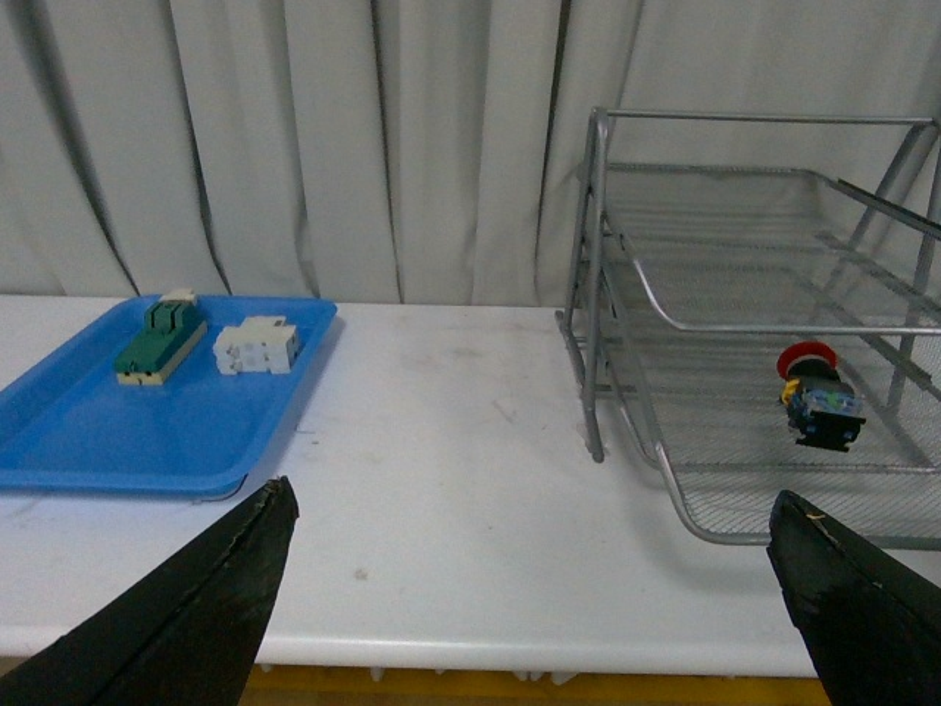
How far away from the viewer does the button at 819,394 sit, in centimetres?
About 36.7 cm.
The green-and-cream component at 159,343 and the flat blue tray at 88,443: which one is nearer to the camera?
The flat blue tray.
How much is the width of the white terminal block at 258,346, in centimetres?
About 8.3 cm.
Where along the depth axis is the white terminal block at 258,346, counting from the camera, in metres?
About 0.593 m.
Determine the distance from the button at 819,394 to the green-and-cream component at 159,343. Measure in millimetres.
About 593 mm.
